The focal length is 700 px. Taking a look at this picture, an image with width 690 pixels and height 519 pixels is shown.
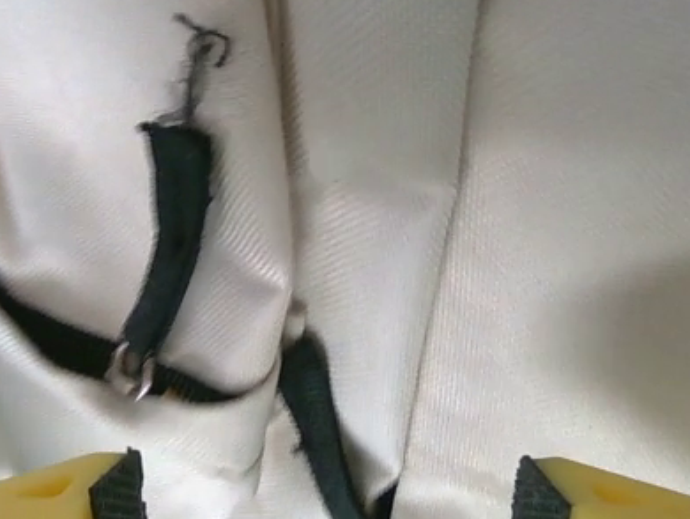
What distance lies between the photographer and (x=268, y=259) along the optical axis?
0.109m

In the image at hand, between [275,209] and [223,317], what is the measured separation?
0.073 ft

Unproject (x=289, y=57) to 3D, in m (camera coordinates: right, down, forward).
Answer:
(-0.008, -0.028, 0.097)

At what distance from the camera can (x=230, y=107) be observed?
10.1cm

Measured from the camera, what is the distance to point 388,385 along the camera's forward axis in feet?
0.372

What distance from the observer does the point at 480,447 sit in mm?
112

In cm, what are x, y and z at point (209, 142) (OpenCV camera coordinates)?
(-2.0, -1.8, 10.3)

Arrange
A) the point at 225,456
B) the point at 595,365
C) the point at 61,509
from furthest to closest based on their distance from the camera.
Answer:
the point at 225,456 → the point at 595,365 → the point at 61,509

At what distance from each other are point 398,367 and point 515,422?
0.019 m

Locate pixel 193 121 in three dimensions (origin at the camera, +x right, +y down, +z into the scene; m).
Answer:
(-0.023, -0.021, 0.103)

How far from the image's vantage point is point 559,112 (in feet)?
0.284

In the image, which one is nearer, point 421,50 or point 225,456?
point 421,50

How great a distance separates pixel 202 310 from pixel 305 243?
22mm

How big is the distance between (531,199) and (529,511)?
4.1 cm

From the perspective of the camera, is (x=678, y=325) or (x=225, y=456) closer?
(x=678, y=325)

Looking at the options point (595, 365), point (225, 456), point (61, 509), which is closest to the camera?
point (61, 509)

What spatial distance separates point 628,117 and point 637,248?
17 millimetres

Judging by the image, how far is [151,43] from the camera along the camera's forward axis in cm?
10.2

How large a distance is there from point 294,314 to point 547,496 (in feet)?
0.163

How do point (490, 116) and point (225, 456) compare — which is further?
point (225, 456)

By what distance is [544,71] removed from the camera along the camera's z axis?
0.279 feet

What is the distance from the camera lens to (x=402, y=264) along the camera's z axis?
0.105 meters

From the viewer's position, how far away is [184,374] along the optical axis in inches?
4.79
